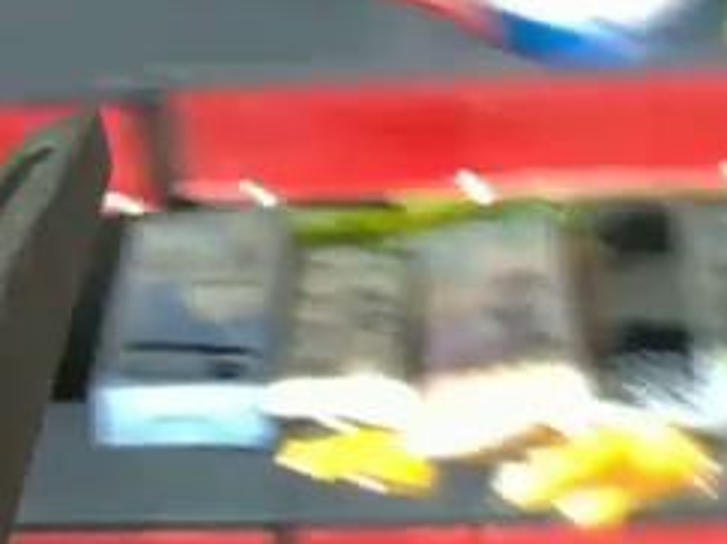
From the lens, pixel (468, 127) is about 0.319 meters away.
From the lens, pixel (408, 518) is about 0.645 meters away.
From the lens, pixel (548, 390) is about 0.603 meters away.
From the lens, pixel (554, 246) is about 0.659 meters away.
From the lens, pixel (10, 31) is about 0.352 meters away.
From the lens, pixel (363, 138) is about 0.325 meters away.
